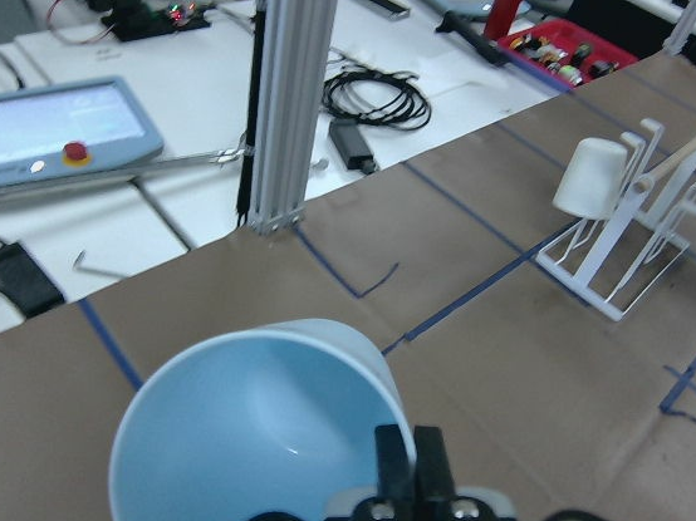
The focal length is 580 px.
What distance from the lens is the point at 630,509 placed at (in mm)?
543

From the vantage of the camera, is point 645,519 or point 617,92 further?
point 617,92

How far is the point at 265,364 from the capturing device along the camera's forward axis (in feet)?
0.680

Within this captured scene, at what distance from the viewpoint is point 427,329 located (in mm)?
655

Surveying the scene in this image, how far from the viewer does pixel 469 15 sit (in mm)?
1442

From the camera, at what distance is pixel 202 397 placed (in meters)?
0.186

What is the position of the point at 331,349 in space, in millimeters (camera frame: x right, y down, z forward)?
(-4, 23, 153)

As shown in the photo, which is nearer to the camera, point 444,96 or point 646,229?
point 646,229

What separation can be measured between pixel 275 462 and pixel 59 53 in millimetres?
1074

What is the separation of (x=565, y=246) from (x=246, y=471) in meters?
0.698

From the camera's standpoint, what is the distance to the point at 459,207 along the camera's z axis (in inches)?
32.36

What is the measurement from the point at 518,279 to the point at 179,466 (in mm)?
627

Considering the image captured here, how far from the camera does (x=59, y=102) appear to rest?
90.6 cm

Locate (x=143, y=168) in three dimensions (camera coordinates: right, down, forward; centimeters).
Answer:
(-28.7, -12.9, 83.1)

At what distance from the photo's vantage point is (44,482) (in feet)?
1.561

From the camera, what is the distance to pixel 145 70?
3.491 ft

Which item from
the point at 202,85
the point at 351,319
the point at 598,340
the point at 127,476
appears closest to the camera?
the point at 127,476

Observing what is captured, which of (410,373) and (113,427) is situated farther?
(410,373)

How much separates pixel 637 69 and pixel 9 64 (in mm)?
1262

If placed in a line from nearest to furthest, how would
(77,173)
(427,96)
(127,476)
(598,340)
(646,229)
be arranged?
1. (127,476)
2. (598,340)
3. (77,173)
4. (646,229)
5. (427,96)

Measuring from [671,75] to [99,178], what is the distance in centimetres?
122.2

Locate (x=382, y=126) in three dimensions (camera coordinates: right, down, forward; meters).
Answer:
(0.064, -0.248, 1.072)

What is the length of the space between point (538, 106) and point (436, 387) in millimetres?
687
